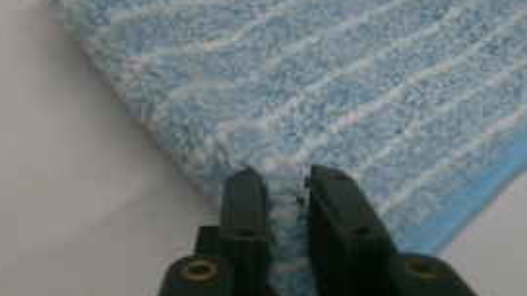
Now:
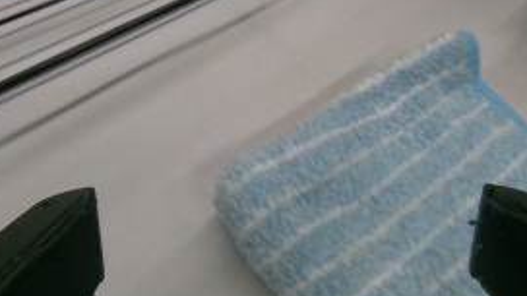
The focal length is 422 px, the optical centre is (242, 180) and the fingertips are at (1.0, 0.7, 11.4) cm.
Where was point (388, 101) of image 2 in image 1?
out of view
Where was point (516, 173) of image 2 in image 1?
out of view
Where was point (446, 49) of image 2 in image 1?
out of view
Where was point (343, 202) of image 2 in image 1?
out of view
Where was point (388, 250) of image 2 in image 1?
[225, 17]
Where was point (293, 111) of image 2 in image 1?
out of view
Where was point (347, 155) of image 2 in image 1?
out of view
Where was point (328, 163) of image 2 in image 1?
out of view
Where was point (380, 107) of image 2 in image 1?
out of view
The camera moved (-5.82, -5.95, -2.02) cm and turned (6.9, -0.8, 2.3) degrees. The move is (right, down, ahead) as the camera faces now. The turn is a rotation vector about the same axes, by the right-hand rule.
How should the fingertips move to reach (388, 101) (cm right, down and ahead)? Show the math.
Same point in image 1: out of view, so can't triangulate
Estimated depth ≈ 18.4 cm
Right of the camera = (x − centre x) × depth ÷ focal length = (388 − 242) × 18.4 ÷ 422 = 6.4 cm
Down from the camera = (y − centre y) × depth ÷ focal length = (101 − 180) × 18.4 ÷ 422 = -3.4 cm
From the fingertips = (right, down, depth) − fingertips = (6.4, -3.4, 18.4) − (1.0, 0.7, 11.4) = (5.4, -4.1, 7.0) cm
Between the fingers? no
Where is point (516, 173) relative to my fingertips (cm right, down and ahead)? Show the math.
Same point in image 1: out of view, so can't triangulate
Estimated depth ≈ 17.9 cm
Right of the camera = (x − centre x) × depth ÷ focal length = (516 − 242) × 17.9 ÷ 422 = 11.6 cm
Down from the camera = (y − centre y) × depth ÷ focal length = (173 − 180) × 17.9 ÷ 422 = -0.3 cm
From the fingertips = (right, down, depth) − fingertips = (11.6, -0.3, 17.9) − (1.0, 0.7, 11.4) = (10.6, -1.0, 6.5) cm
Between the fingers? no
